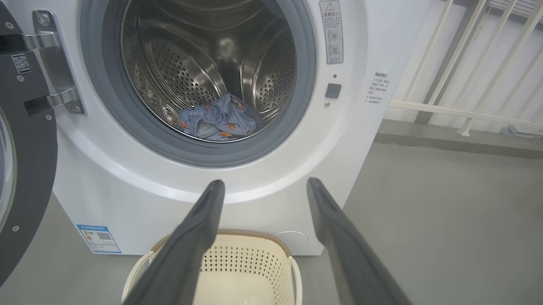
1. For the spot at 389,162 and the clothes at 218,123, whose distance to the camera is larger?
The spot at 389,162.
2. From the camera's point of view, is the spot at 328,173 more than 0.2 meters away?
Yes.
